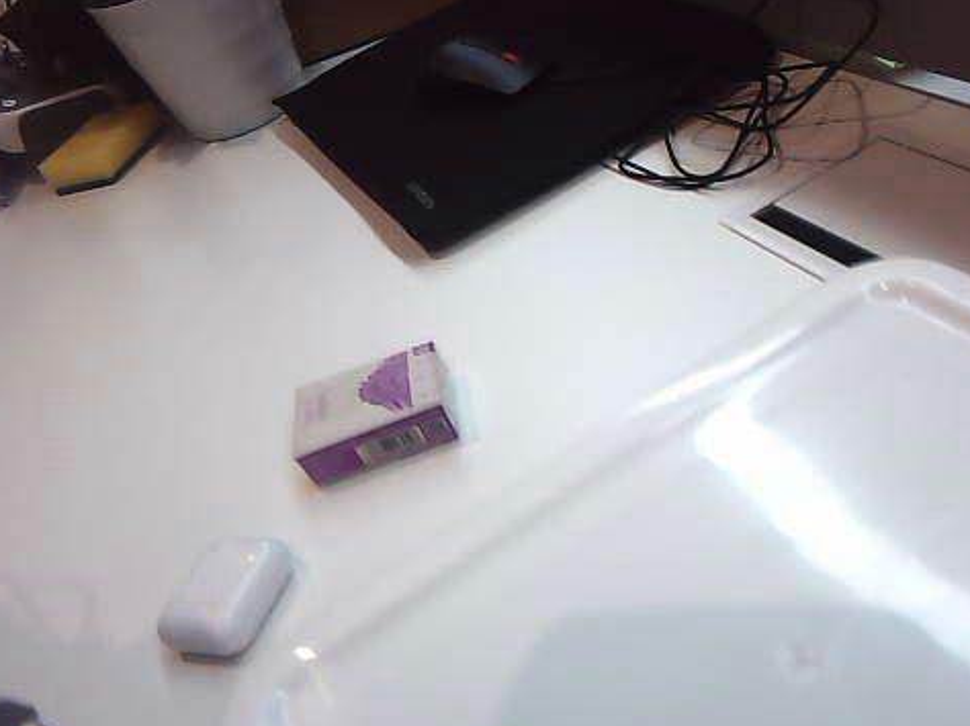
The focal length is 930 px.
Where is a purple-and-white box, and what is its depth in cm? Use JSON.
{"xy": [369, 416], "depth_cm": 43.9}
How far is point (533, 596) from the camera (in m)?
0.16
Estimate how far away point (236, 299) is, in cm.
62.4
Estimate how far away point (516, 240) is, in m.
0.58
